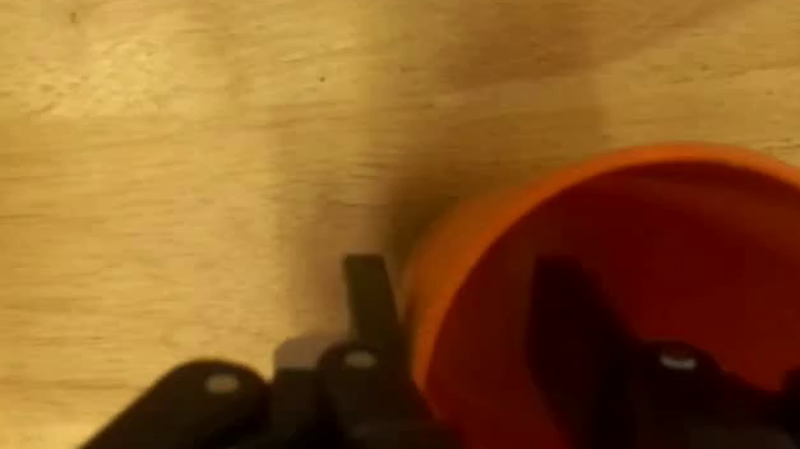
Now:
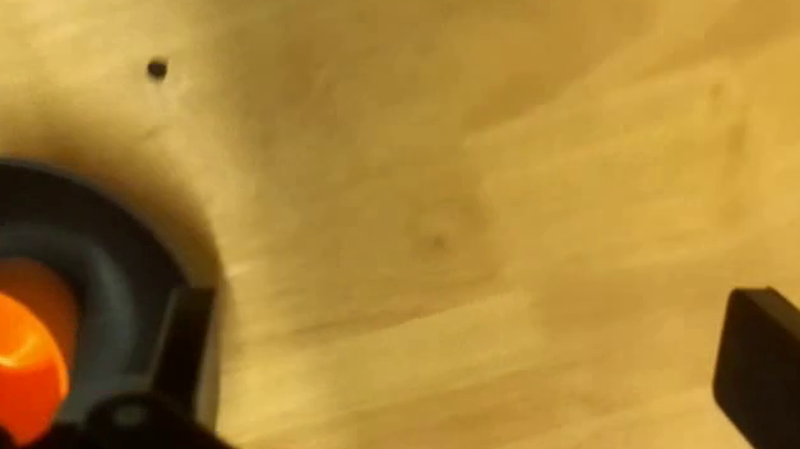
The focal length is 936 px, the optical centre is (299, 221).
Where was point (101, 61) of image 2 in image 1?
out of view
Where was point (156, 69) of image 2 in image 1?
out of view
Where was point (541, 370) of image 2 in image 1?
out of view
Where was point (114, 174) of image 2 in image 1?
out of view
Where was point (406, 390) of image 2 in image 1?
out of view
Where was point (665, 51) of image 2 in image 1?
out of view
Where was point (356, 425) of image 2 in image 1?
out of view
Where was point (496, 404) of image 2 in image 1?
out of view
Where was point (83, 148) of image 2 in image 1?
out of view
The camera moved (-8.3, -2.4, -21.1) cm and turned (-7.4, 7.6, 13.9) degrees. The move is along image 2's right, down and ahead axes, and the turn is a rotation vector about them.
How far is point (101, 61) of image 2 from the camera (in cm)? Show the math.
Same point in image 1: out of view, so can't triangulate
Estimated depth: about 40.9 cm
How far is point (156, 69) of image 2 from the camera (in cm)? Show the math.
Same point in image 1: out of view, so can't triangulate
Estimated depth: about 41.2 cm
